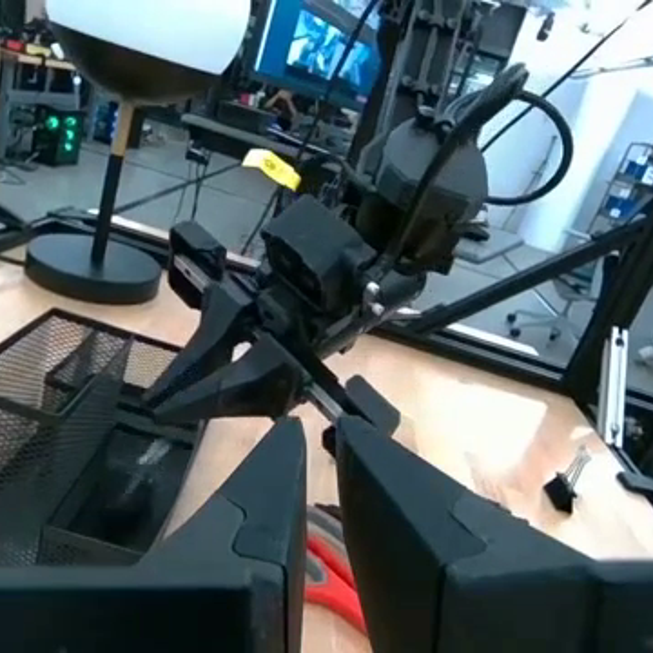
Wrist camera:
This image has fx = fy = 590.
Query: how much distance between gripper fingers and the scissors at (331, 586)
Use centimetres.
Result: 25 centimetres.
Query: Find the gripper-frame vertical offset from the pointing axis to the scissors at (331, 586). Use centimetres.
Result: 19 centimetres down.
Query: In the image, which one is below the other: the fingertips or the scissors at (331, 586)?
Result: The scissors at (331, 586).
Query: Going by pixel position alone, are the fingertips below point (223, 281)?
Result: Yes.
